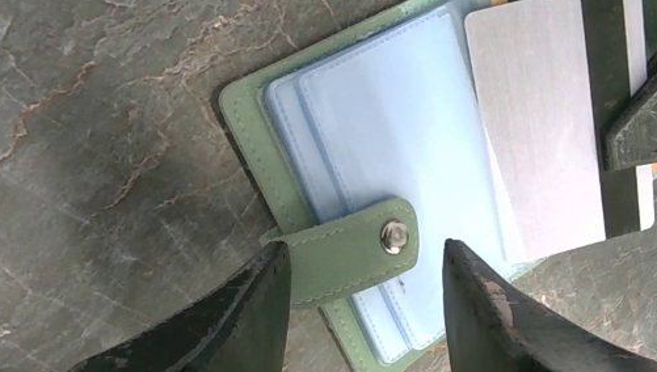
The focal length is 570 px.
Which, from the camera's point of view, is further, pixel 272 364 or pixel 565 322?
pixel 272 364

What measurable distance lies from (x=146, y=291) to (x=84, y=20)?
6.8 cm

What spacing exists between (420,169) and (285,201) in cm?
4.1

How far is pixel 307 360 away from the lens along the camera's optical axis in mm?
171

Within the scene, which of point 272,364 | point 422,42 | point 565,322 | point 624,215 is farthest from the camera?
point 624,215

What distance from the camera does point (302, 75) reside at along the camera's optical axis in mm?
150

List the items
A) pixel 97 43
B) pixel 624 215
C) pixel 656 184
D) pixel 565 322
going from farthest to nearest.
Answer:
1. pixel 656 184
2. pixel 624 215
3. pixel 97 43
4. pixel 565 322

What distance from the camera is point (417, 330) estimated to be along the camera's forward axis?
0.570 ft

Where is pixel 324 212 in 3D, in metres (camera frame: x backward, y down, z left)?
(-0.159, 0.007, 0.001)

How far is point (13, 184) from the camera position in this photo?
0.443 ft

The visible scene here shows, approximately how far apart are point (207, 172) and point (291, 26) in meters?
0.04

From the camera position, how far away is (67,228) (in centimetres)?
14.1

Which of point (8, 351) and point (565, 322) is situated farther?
point (8, 351)

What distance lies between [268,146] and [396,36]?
0.156ft

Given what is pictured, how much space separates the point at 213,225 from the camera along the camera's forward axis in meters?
0.15

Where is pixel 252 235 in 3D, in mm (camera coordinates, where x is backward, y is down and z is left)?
(-159, 14, 21)

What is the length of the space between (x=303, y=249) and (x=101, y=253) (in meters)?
0.05

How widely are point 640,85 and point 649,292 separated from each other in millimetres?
107

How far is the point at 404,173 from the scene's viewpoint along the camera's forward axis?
166 mm

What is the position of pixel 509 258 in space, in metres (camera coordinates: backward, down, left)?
(-0.187, 0.024, -0.061)

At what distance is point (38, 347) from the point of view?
0.465 ft

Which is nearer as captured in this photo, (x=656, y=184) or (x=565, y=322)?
(x=565, y=322)

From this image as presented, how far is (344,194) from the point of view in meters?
0.16
